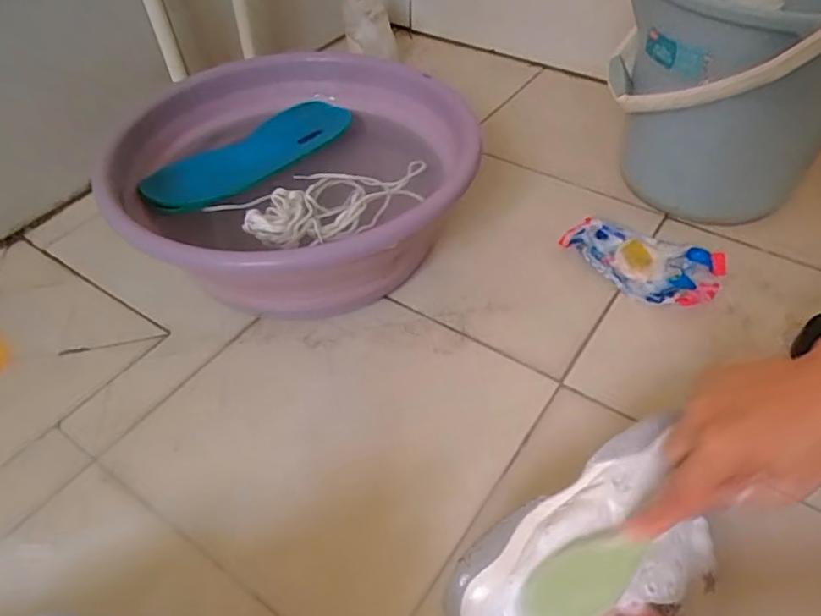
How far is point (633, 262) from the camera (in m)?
0.645
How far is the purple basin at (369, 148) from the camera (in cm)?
65.3
